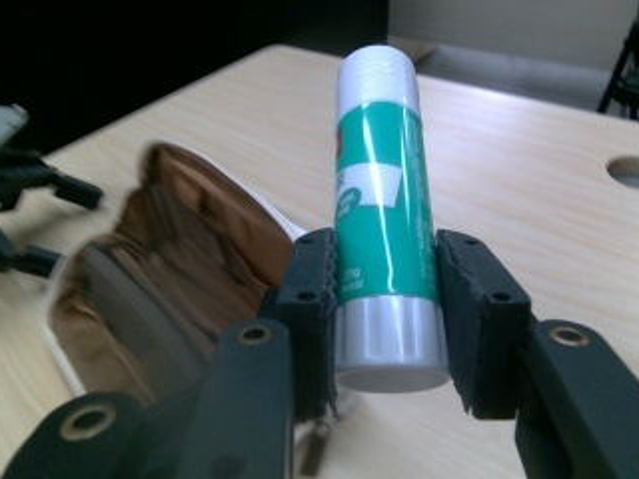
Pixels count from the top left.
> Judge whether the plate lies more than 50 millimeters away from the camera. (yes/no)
Can't see any plate
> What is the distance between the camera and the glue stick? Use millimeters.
97 millimeters
